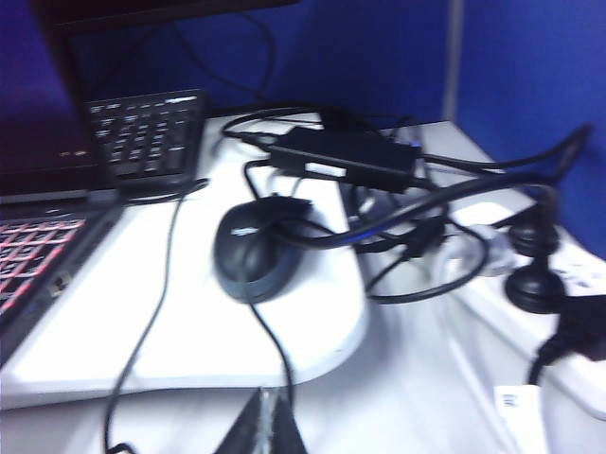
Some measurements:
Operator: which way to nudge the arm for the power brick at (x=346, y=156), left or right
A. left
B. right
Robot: B.
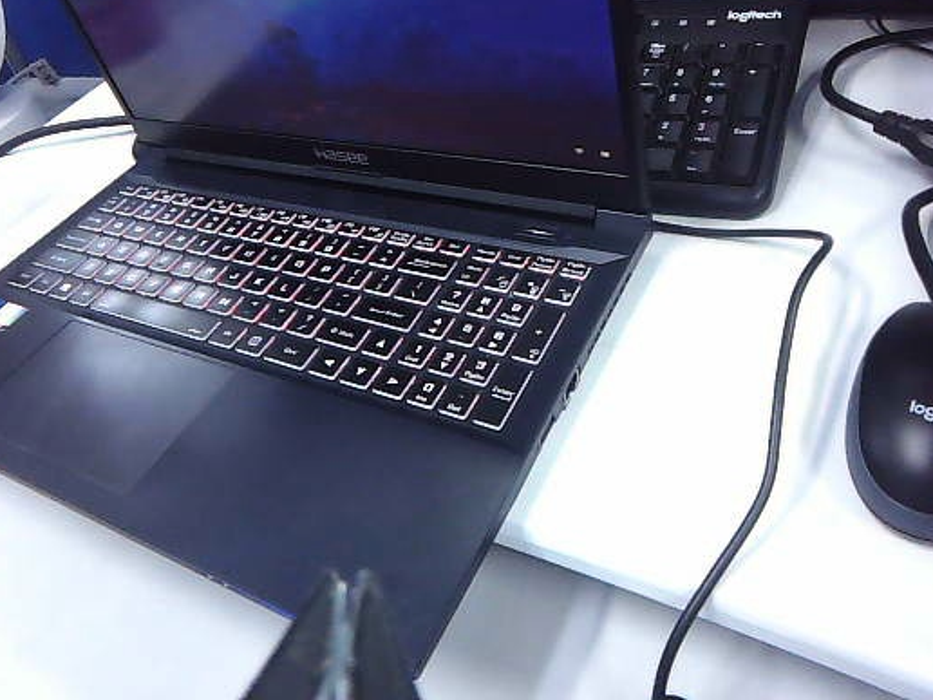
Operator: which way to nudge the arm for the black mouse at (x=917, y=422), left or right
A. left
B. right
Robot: B.
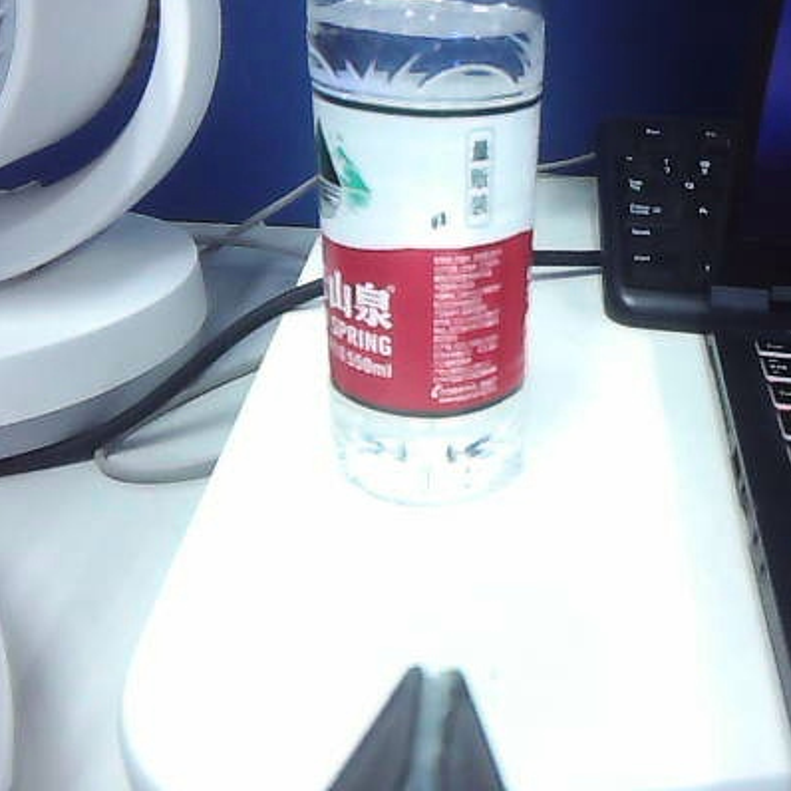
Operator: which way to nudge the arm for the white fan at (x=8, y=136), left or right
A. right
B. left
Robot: B.
